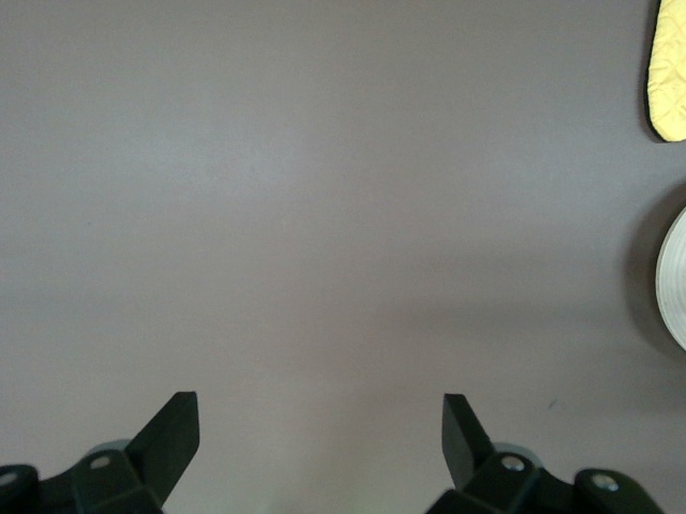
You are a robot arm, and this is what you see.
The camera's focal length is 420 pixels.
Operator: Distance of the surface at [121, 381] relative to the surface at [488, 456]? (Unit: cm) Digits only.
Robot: 67.9
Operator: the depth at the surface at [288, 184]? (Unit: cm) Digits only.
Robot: 59.8
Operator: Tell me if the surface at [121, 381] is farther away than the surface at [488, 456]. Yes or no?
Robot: Yes.
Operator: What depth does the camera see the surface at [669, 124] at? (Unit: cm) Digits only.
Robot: 55.8
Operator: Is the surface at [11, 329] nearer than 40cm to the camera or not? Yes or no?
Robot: No.
